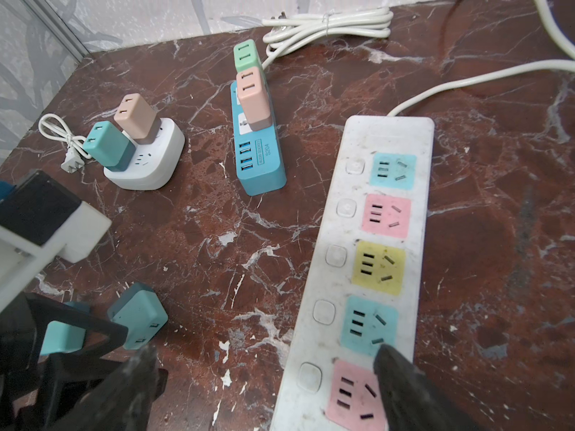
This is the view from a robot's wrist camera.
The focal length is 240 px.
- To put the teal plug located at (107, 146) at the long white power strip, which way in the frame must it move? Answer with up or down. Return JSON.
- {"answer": "down"}
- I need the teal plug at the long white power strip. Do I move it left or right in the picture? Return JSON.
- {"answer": "right"}
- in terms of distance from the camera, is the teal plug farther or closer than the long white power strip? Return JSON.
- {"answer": "farther"}
